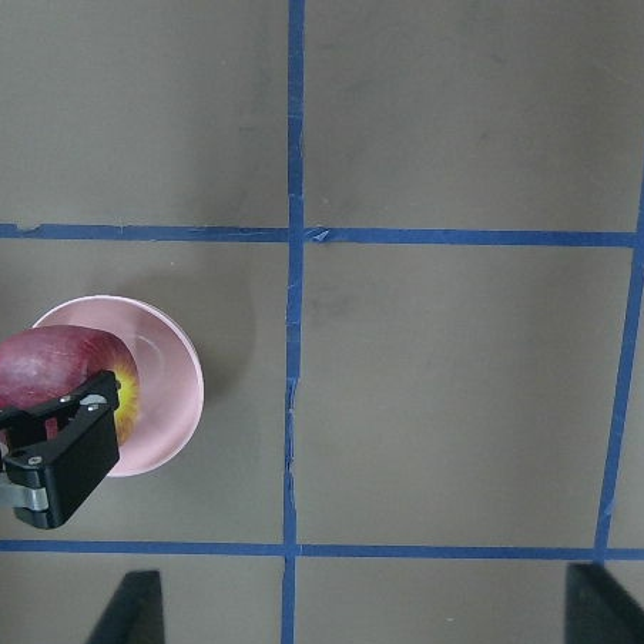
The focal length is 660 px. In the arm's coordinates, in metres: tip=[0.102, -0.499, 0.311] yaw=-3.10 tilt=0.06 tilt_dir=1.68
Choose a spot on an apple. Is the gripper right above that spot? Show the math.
Apple: at (44, 385)
Where the gripper would land: (328, 353)
Gap right in the image ≈ -0.141 m
Gap up in the image ≈ 0.014 m, ignoring height (the point only appears below the landing spot because of the viewpoint)
Image right, in the arm's axes = (cos(yaw), sin(yaw)) = (cos(-3.10), sin(-3.10)) = (-0.999, -0.042)
Image up, in the arm's axes = (-sin(yaw), cos(yaw)) = (0.042, -0.999)
Move = gap right · image right + gap up · image up = -0.141 · (-0.999, -0.042) + 0.014 · (0.042, -0.999) = (0.141, -0.008) m
Goal = tip + move = (0.102, -0.499) + (0.141, -0.008) = (0.243, -0.507) m
Distance to move = √(0.141² + (-0.008)²) = 0.141 m
Lined up (within 0.02 m)? 0.141 ≥ 0.02, so no
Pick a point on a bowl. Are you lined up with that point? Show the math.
Bowl: at (174, 401)
Where the gripper would land: (328, 353)
Gap right in the image ≈ -0.106 m
Gap up in the image ≈ -0.027 m
Image right, in the arm's axes = (cos(yaw), sin(yaw)) = (cos(-3.10), sin(-3.10)) = (-0.999, -0.042)
Image up, in the arm's axes = (-sin(yaw), cos(yaw)) = (0.042, -0.999)
Move = gap right · image right + gap up · image up = -0.106 · (-0.999, -0.042) + (-0.027) · (0.042, -0.999) = (0.105, 0.031) m
Goal = tip + move = (0.102, -0.499) + (0.105, 0.031) = (0.207, -0.468) m
Distance to move = √(0.105² + 0.031²) = 0.109 m
Lined up (within 0.02 m)? 0.109 ≥ 0.02, so no
